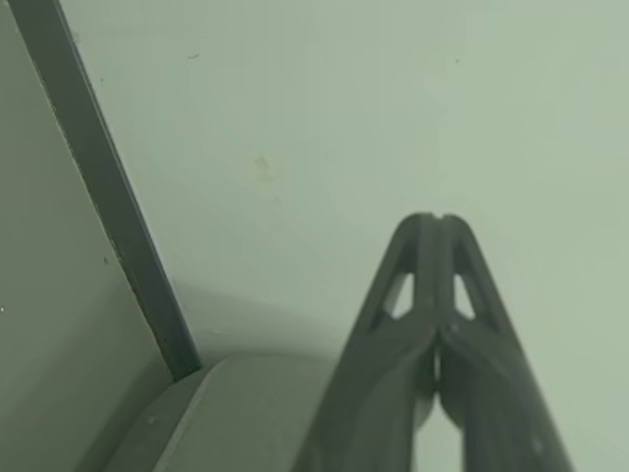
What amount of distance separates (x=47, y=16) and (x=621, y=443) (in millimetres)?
825

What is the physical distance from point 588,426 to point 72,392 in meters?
0.617

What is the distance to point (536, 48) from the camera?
554 mm

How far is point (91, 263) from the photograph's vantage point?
80.9cm

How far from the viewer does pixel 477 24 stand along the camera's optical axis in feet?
1.834

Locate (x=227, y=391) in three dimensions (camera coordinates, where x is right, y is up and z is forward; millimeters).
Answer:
(-98, -190, 820)

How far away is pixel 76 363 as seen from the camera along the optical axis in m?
0.784

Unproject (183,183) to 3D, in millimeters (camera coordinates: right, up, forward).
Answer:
(-138, 57, 751)

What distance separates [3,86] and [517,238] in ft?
1.782

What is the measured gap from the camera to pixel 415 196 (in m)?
0.674

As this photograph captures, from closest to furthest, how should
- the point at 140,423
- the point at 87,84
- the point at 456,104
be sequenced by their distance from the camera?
the point at 456,104 → the point at 87,84 → the point at 140,423

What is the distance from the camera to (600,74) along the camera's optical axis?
0.547 m

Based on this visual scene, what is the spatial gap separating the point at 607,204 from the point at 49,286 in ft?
1.952

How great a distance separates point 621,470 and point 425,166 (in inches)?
20.05

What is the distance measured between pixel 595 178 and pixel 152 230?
1.655 feet

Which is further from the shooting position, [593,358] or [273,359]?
[273,359]

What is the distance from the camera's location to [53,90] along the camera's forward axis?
0.725 m

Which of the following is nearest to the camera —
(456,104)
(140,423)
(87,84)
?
(456,104)

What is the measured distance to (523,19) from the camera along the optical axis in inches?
21.41

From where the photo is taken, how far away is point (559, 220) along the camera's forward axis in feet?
2.106

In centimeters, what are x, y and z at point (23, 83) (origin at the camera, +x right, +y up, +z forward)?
(-29.1, 15.6, 71.2)

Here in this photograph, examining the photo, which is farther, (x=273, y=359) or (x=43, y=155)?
(x=273, y=359)
